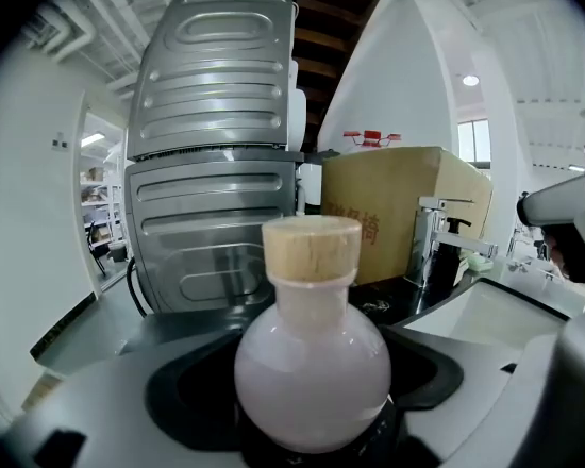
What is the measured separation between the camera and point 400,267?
0.335 meters

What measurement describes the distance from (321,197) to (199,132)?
0.558 meters

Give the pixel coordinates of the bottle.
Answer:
[312,370]

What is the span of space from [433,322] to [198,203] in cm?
58.8

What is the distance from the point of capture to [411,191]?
309mm

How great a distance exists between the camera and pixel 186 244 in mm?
416

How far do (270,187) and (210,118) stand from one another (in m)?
0.254

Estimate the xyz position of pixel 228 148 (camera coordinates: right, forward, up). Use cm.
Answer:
(-17.5, 40.3, 23.1)

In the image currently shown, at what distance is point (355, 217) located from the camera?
1.645 feet

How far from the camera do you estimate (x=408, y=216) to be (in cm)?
31.6

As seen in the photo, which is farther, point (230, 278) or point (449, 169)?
point (230, 278)

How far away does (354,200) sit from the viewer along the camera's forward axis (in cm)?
50.2

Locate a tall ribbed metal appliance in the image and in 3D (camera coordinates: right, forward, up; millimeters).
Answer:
[216,168], at (-202, 401, 174)

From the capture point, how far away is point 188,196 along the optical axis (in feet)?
1.300

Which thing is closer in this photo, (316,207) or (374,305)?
(374,305)

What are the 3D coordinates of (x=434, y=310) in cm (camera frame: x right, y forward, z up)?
(23.0, 18.5, -12.1)

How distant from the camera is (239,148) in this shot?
0.410 m

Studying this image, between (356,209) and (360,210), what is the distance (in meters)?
0.017

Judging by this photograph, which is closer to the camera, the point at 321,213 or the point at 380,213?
the point at 380,213
